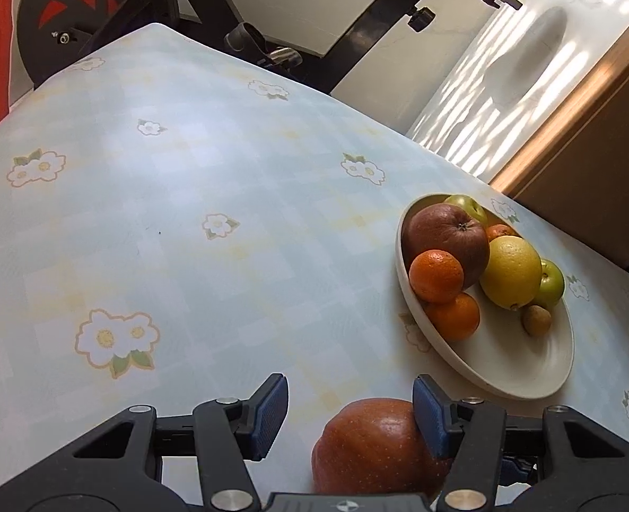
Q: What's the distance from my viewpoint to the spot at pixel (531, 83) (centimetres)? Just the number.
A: 56.5
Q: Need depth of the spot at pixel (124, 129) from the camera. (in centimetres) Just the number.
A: 28.2
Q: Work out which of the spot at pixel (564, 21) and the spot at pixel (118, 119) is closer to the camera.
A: spot at pixel (118, 119)
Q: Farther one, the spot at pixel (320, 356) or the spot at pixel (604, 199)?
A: spot at pixel (604, 199)
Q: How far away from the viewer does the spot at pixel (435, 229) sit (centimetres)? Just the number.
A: 26.4
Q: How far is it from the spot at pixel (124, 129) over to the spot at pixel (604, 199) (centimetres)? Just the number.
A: 62.5
